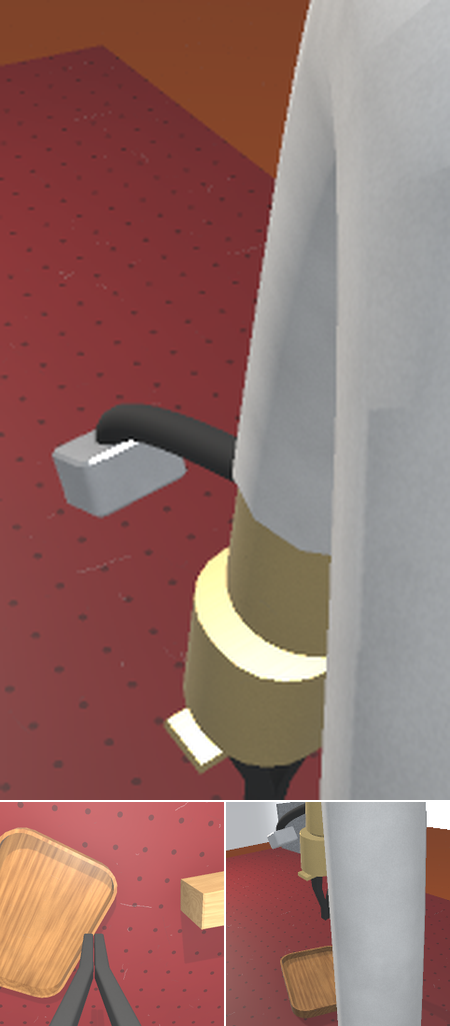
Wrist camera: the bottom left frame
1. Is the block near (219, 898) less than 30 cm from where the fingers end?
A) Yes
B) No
A)
